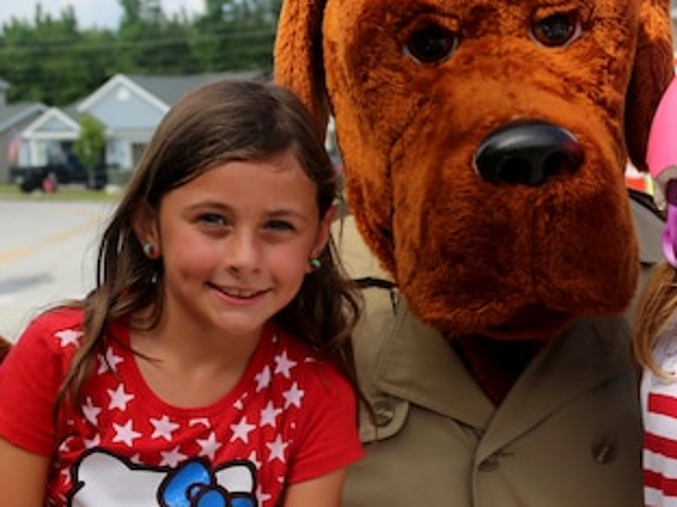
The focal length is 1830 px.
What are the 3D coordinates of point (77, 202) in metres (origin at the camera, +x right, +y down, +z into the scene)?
(-8.93, -1.72, 64.02)

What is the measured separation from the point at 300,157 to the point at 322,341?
30 cm

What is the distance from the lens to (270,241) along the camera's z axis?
2.46 meters

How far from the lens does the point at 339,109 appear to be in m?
2.70

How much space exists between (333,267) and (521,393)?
0.33m

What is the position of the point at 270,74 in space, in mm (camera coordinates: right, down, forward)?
(-106, -279, 2912)

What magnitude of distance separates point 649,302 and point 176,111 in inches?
28.1

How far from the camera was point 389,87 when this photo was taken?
255 cm

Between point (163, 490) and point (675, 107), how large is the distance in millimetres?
870

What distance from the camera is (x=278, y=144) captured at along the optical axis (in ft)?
8.01

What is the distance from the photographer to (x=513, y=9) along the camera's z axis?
2535 millimetres

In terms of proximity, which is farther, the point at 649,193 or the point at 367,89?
the point at 649,193

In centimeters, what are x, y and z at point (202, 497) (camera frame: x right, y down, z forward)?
(-19, 33, 251)

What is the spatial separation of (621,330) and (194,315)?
2.22 feet

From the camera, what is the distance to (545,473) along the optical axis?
2642 millimetres

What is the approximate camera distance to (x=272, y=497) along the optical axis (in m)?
2.53

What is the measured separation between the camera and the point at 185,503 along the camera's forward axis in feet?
8.23

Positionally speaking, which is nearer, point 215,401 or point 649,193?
point 215,401

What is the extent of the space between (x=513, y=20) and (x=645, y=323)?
464mm

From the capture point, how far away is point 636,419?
2.72 meters

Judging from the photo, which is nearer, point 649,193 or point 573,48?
point 573,48
